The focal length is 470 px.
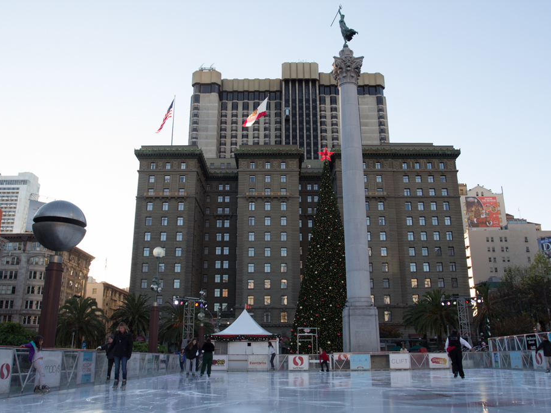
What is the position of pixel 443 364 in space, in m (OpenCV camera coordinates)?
(10.69, 10.03, 30.05)

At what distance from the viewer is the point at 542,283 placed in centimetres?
7138

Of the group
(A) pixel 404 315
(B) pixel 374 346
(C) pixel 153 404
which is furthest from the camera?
(A) pixel 404 315

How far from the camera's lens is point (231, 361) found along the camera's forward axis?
3461 centimetres

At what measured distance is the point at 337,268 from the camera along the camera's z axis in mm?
41632

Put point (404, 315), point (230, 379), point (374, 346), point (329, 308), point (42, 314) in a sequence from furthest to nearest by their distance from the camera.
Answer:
point (404, 315)
point (329, 308)
point (374, 346)
point (230, 379)
point (42, 314)

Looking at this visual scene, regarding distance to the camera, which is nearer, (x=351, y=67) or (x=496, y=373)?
(x=496, y=373)

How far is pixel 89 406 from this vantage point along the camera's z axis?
369 inches

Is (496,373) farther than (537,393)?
Yes

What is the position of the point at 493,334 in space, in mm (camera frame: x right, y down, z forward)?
(29790, 17401, 64427)

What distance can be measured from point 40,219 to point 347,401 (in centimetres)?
817

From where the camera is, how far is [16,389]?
1154 centimetres

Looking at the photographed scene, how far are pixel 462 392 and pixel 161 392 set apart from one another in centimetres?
796

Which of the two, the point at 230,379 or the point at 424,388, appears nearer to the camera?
the point at 424,388

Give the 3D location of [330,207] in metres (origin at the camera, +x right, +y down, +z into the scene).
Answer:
(5.17, 0.05, 44.41)

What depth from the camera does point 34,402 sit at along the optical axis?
10.2m

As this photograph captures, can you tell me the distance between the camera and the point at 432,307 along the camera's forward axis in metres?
62.2

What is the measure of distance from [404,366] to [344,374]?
6.92m

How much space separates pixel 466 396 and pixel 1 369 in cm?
1067

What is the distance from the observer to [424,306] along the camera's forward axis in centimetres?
6385

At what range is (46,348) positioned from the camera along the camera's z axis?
11808 mm

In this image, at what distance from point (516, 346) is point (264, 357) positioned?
16413 mm

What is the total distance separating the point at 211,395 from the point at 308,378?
9332mm
